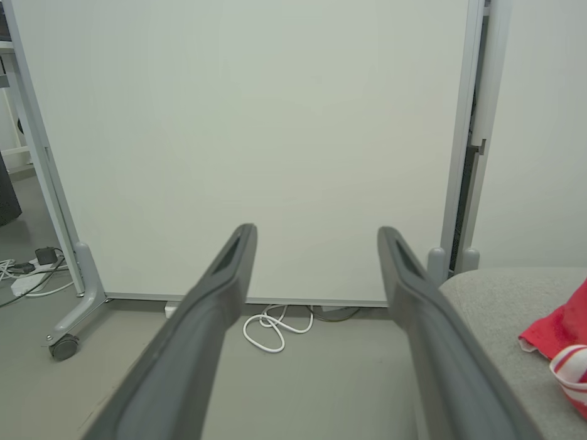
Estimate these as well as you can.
depth order the point at <284, 190> vs the seat @ <503, 295> - farther: the point at <284, 190>
straight-line distance the seat @ <503, 295> to the point at <63, 182>: 39.5 inches
the point at <367, 358> depth from viewpoint: 29.1 inches
depth at the point at <353, 368>: 28.3 inches
closest to lens, the point at <138, 226> or the point at <510, 304>: the point at <510, 304>
the point at <63, 182> range from camera: 32.8 inches
